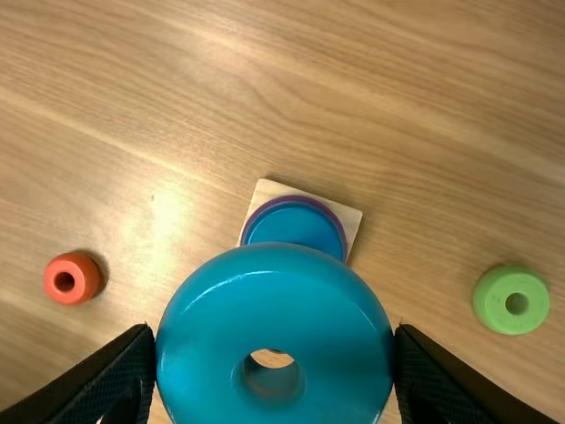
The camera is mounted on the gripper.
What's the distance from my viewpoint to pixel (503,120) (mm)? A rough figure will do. 277 millimeters.
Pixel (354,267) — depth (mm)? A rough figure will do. 291 millimeters.
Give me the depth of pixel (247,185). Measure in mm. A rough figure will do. 289 millimeters.
